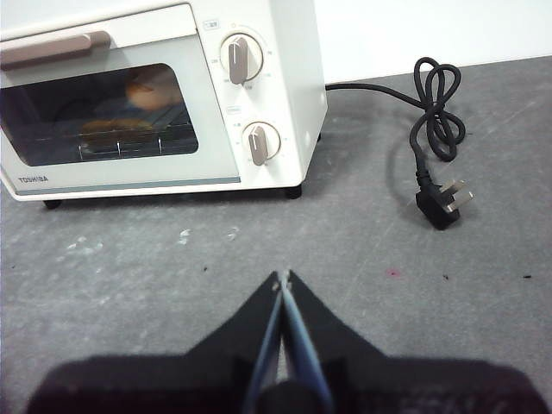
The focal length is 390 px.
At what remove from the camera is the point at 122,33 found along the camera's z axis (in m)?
0.328

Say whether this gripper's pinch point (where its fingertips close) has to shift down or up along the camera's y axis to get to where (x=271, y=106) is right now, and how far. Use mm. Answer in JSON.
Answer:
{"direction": "up", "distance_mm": 113}

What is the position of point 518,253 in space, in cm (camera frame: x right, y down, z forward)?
(17.6, 3.6, 29.2)

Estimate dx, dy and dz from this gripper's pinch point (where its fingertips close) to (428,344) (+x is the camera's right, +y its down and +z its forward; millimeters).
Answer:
(90, 60, 109)

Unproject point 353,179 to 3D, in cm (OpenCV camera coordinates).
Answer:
(7.7, -2.8, 42.7)

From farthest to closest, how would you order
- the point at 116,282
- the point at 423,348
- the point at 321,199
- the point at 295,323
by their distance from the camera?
the point at 321,199 → the point at 116,282 → the point at 423,348 → the point at 295,323

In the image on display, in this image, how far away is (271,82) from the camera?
0.329m

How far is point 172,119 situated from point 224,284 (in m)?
0.167

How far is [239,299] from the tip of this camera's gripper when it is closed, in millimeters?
181

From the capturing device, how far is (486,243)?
30.7cm

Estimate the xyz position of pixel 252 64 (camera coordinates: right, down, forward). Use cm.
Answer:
(-2.5, -11.7, 32.1)

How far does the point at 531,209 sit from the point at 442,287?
4.89 inches

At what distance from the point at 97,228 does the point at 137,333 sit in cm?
18.8

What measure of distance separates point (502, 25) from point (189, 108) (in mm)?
554

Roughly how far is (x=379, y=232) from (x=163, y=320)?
19.4 cm

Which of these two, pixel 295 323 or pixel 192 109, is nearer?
pixel 295 323

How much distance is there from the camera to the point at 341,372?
0.202 ft

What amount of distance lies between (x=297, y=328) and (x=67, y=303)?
1.030 ft

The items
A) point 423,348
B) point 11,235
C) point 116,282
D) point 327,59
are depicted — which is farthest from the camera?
point 327,59

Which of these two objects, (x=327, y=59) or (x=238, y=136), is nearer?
(x=238, y=136)

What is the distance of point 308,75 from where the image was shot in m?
0.423

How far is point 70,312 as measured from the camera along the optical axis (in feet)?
1.075

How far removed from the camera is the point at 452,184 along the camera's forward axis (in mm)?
323

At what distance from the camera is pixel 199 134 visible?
14.80 inches

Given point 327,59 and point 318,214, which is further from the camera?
point 327,59

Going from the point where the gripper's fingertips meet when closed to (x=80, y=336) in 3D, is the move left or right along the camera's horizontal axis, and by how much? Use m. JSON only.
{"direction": "left", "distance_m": 0.156}

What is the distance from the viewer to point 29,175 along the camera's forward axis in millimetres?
455
